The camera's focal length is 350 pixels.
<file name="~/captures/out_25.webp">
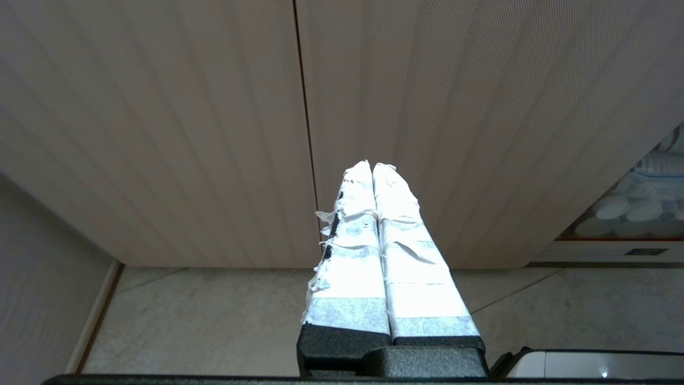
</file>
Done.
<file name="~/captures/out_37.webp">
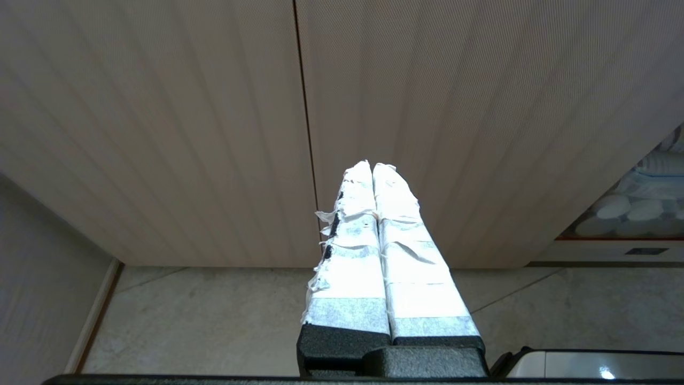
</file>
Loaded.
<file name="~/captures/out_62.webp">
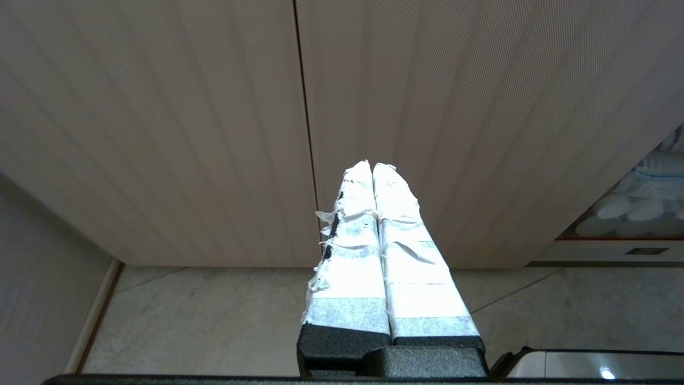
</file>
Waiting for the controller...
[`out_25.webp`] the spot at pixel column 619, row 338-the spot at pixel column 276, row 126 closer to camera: the spot at pixel column 276, row 126
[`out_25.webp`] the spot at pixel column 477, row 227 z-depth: 58.3 cm
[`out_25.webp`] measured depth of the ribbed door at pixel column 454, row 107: 35.9 cm
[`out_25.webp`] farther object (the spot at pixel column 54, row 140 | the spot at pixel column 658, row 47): the spot at pixel column 54, row 140
